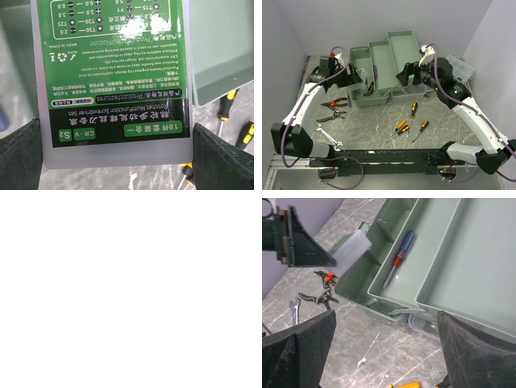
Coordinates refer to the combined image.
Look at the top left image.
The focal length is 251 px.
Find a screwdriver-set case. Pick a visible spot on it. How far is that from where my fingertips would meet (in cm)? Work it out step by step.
Where the fingertips would meet: at (121, 126), depth ≈ 14.9 cm
Screwdriver-set case: at (112, 60), depth ≈ 12.6 cm
Ahead = object depth − fingertip depth = 12.6 − 14.9 = -2.3 cm
Right of the fingertips ≈ -0.3 cm
Down from the fingertips ≈ -3.6 cm
Straight-line distance = √(ahead² + right² + down²) = √((-2.3)² + (-0.3)² + (-3.6)²) = 4.3 cm
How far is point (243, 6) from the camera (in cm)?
30.2
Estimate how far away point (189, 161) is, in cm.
13.4
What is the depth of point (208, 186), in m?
0.113
